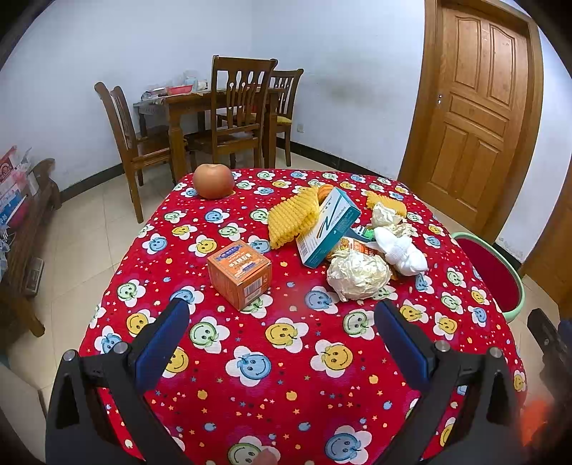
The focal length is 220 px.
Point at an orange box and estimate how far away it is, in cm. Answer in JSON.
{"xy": [238, 274], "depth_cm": 19.2}
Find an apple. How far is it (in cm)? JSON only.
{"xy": [213, 181], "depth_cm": 35.9}
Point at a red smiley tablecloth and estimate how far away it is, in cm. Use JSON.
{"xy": [286, 358], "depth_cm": 17.2}
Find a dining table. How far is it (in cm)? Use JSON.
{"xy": [192, 103], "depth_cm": 93.1}
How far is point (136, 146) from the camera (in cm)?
135.3
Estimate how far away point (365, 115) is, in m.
1.537
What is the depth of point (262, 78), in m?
1.046
